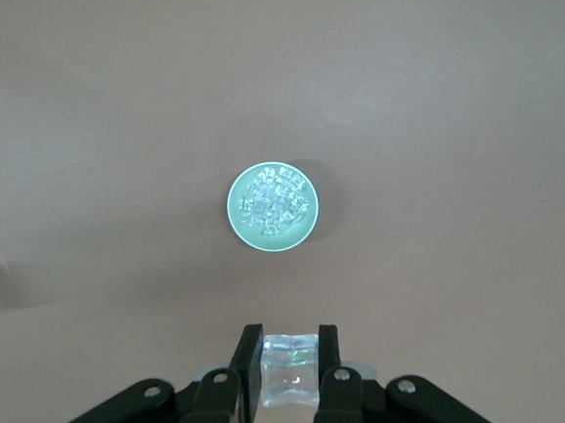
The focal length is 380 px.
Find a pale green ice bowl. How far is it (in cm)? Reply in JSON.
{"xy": [274, 206], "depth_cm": 58.6}
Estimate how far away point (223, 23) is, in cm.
56.1
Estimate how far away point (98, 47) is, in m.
0.56
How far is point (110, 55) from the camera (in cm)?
56.5
